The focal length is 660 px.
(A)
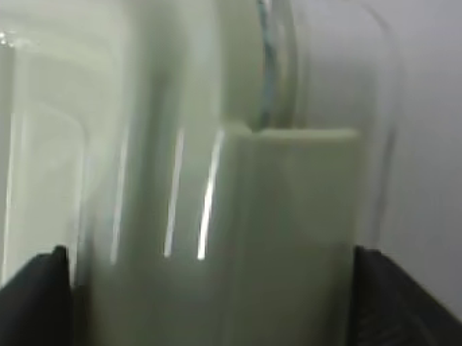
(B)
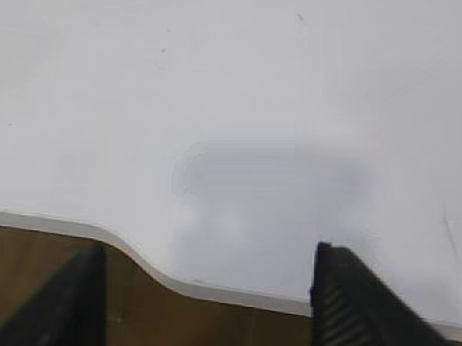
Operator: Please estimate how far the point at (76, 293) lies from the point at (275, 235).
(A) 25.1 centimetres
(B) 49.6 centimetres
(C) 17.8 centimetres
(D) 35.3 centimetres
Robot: A
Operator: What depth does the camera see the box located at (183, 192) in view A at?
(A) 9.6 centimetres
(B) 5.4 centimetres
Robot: A
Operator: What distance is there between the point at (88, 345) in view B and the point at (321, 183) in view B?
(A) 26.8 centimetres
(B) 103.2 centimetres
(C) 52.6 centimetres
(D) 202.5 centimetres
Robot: A
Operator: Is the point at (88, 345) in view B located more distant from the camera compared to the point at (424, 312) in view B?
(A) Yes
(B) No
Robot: B
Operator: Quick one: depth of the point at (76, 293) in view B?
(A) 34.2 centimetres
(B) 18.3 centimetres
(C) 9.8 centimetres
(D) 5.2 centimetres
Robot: C
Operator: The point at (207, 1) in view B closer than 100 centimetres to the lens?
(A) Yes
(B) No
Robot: A
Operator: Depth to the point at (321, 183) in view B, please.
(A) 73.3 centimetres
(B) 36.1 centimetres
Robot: B
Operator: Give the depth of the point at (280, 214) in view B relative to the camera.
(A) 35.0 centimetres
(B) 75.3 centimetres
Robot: A
